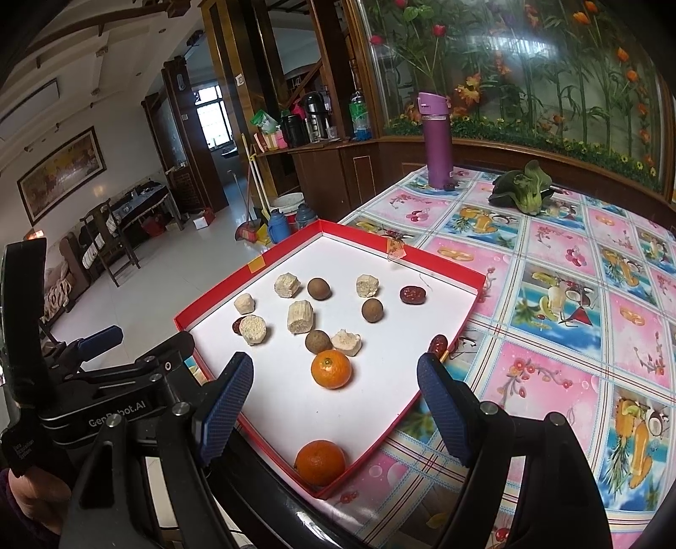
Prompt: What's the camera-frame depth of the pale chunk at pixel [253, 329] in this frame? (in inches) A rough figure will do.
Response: 10 in

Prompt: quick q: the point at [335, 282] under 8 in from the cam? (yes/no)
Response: no

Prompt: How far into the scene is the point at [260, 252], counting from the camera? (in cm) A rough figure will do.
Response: 205 cm

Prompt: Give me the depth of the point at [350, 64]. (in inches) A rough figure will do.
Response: 47 in

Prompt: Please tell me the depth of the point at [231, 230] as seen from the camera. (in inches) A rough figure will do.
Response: 103 in

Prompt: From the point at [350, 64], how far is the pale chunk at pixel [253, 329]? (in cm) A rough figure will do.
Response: 173 cm

